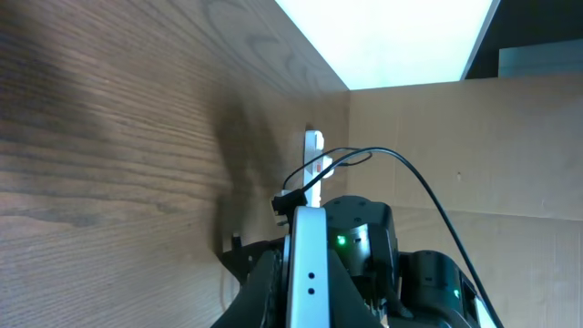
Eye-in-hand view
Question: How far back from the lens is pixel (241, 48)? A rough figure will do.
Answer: About 44 centimetres.

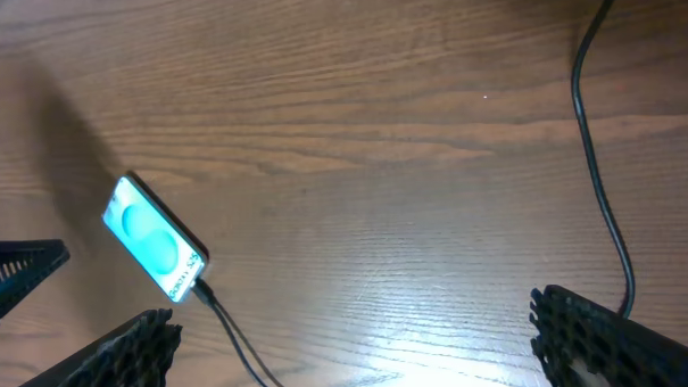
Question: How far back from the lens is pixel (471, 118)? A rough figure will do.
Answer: About 28 centimetres.

